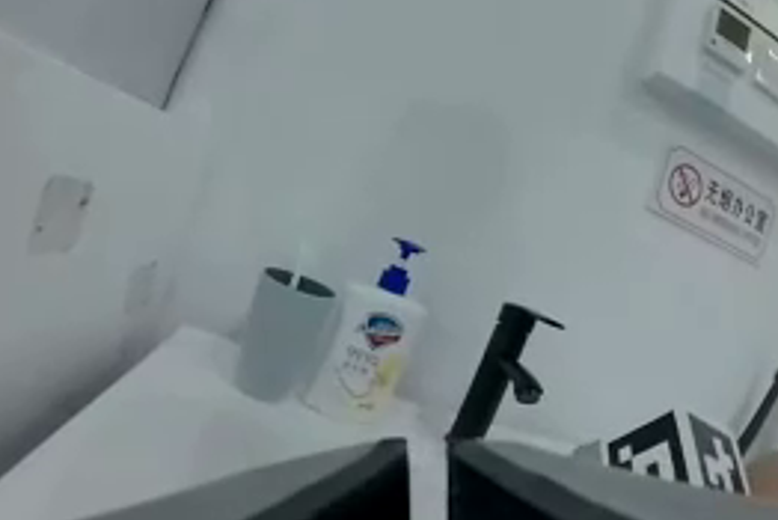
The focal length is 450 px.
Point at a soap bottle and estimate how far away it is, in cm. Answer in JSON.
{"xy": [381, 322], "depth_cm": 44.8}
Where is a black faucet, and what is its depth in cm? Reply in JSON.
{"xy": [500, 369], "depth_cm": 48.3}
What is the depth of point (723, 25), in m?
0.598
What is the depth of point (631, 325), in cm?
63.3
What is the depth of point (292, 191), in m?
0.555
